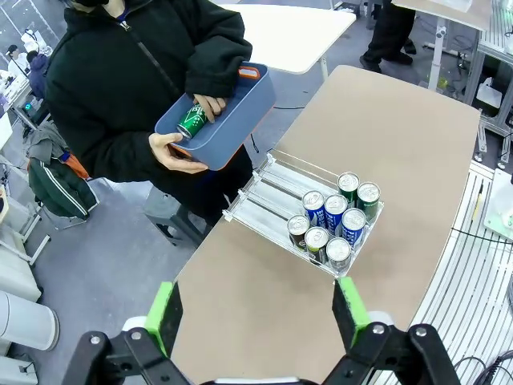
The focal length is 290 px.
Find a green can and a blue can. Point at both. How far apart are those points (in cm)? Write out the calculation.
Green can: at (193, 120), depth ~ 68.3 cm
Blue can: at (353, 218), depth ~ 59.1 cm
Difference across the image ~ 43.1 cm
Depth difference = 68.3 - 59.1 = 9.2 cm
Distance = sqrt(difference across the image**2 + depth difference**2) = sqrt(43.1**2 + 9.2**2) = 44.1 cm
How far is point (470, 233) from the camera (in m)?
0.733
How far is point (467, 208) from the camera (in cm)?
77.5
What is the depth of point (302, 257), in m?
0.719
